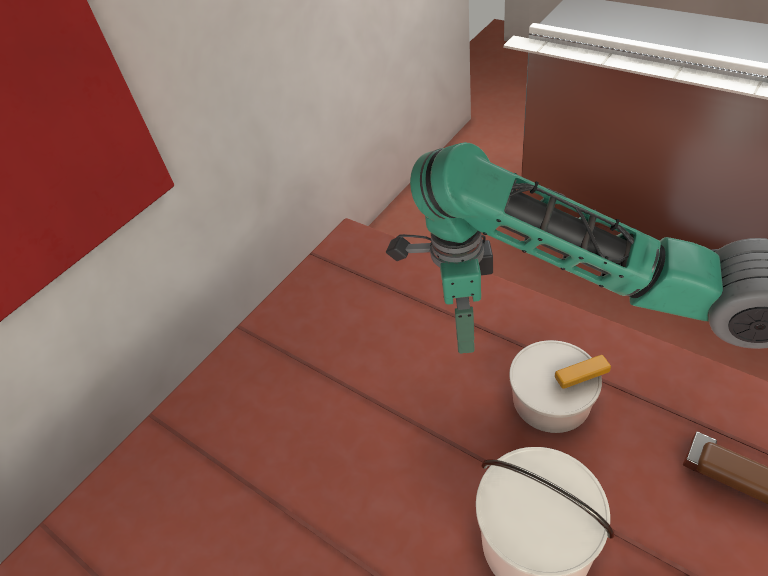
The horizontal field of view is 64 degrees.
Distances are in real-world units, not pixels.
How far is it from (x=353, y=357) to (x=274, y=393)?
20.3 cm

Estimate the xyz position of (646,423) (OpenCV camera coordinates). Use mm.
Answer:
(543, 280, 1264)

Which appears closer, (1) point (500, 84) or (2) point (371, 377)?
(2) point (371, 377)

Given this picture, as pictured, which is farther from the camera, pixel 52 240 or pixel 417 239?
pixel 417 239

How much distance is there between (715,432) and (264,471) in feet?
3.050

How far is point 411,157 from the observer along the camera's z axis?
298.4 cm

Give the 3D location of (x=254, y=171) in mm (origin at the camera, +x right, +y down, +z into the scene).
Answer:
(-450, -404, 2123)

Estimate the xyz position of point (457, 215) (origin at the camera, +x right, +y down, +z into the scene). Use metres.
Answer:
(0.084, -0.083, 0.698)

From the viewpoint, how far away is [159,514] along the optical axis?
1.261 metres

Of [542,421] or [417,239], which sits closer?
[542,421]

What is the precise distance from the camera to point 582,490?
1016 millimetres

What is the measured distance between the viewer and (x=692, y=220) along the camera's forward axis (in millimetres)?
2407

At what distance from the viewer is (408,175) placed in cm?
302.4

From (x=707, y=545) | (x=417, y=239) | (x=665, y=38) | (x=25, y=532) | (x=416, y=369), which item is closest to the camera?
(x=707, y=545)

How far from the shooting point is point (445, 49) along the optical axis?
2.880 metres

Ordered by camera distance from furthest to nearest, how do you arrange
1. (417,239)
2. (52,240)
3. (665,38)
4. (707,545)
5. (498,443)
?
(417,239) → (665,38) → (52,240) → (498,443) → (707,545)

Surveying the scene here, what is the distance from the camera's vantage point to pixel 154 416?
1.419 metres

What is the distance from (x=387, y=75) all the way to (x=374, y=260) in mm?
1211

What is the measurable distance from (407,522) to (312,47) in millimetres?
1634

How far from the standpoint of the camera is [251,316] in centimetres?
159.6

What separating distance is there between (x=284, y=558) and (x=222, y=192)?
1.251 metres

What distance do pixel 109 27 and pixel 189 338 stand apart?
1.044 m

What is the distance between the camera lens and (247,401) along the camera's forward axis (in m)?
1.421
